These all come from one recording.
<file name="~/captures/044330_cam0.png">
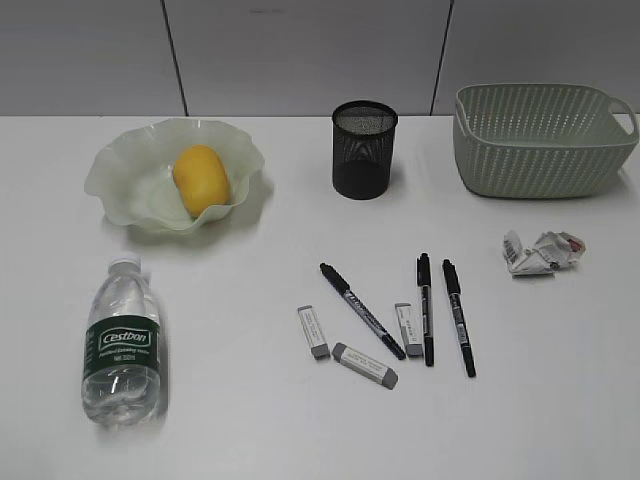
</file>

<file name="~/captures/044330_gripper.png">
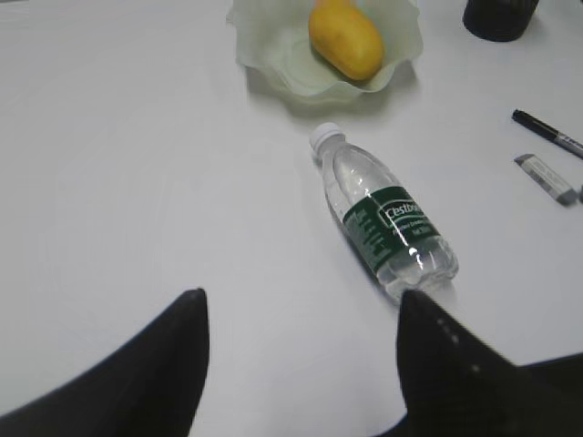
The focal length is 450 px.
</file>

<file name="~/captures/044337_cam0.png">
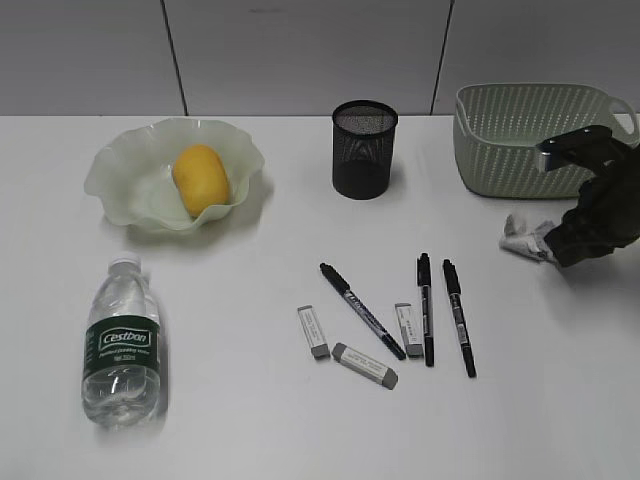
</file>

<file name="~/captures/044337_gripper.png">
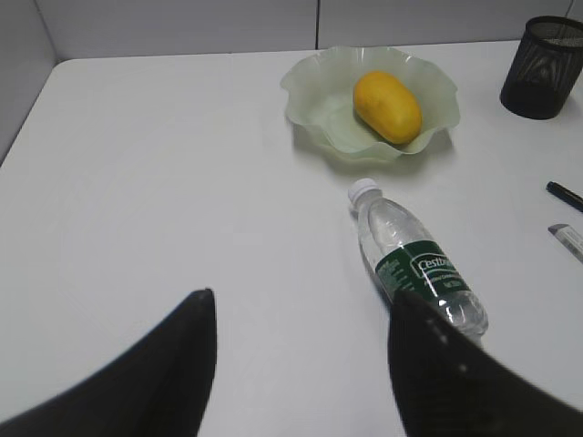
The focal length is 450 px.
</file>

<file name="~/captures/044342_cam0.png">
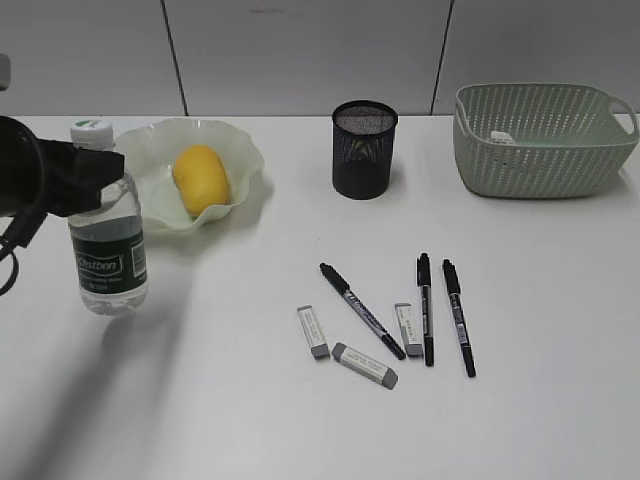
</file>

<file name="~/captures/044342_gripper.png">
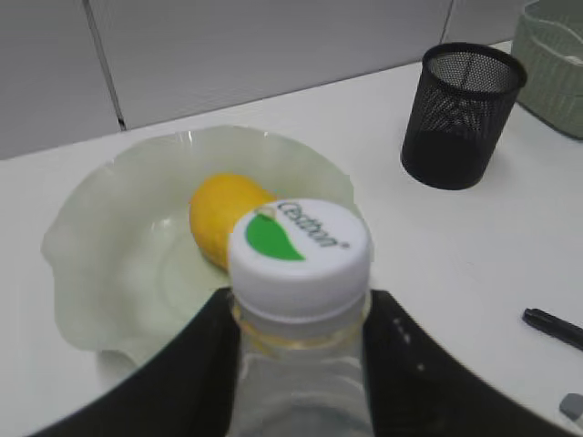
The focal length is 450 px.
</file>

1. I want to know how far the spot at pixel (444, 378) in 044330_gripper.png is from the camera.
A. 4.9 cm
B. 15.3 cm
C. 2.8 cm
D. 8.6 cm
D.
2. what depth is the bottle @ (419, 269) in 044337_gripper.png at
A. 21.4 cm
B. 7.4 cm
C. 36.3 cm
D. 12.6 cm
C.
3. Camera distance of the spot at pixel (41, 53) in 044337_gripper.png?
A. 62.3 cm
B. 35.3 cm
A.
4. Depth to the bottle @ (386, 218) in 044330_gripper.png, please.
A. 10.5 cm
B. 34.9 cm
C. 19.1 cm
B.
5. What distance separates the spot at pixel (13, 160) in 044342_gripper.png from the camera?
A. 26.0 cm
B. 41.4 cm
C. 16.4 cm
B.
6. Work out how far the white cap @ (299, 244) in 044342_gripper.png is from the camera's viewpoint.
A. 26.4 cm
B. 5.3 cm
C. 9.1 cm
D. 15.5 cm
C.
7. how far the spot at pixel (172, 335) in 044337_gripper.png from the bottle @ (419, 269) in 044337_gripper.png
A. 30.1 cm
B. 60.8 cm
A.
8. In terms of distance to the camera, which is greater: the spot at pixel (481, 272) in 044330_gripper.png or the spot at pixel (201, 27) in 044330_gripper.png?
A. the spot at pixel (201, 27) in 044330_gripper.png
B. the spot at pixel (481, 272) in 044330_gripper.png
A.
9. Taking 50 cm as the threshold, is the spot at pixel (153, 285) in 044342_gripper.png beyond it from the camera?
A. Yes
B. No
B.
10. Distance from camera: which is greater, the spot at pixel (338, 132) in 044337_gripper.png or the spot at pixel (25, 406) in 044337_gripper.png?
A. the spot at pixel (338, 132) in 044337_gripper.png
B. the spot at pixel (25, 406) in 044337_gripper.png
A.
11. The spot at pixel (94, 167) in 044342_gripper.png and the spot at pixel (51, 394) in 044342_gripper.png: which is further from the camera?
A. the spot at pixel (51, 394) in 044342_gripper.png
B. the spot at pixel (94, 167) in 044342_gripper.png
B.
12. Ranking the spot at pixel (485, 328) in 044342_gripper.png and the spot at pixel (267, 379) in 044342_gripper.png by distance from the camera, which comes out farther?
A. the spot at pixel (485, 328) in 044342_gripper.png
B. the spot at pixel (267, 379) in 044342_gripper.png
A.
